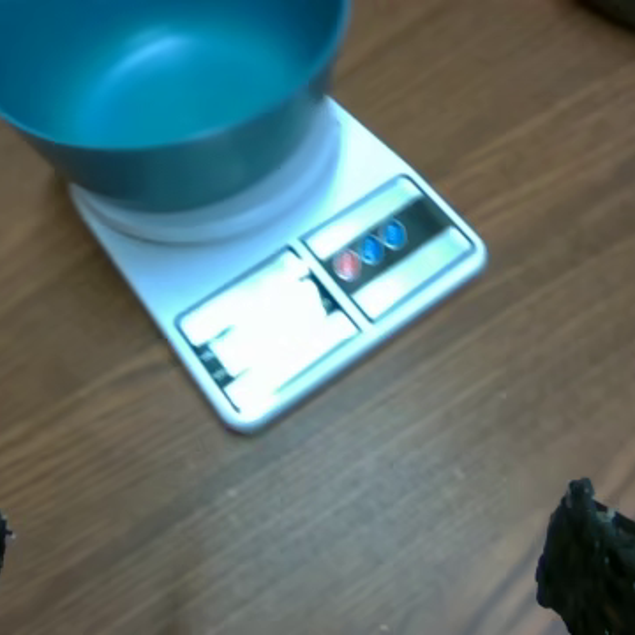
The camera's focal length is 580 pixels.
forward distance from the fingertips along the tool axis to the scale at x=283, y=276 ... 18.3 centimeters
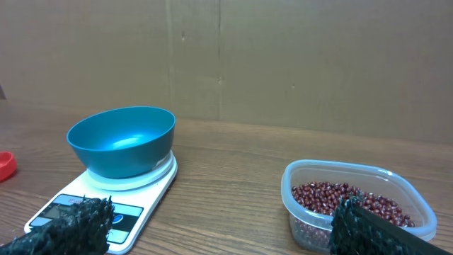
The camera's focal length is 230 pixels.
forward distance from the fingertips along the tool axis to the bean container at x=379, y=181 ... 18.1 centimeters
